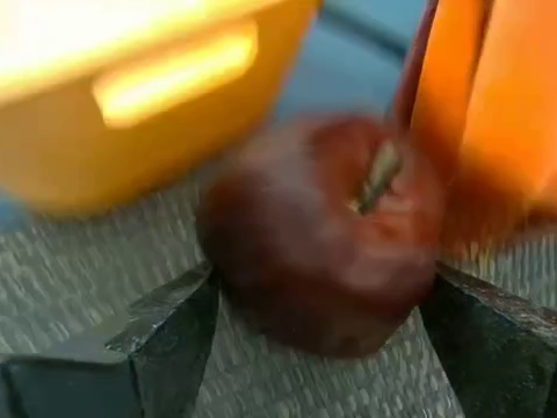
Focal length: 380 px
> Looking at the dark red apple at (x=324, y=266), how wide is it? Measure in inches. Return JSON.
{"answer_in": 2.1}
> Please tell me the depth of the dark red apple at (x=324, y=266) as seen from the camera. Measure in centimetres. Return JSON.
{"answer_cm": 8.2}
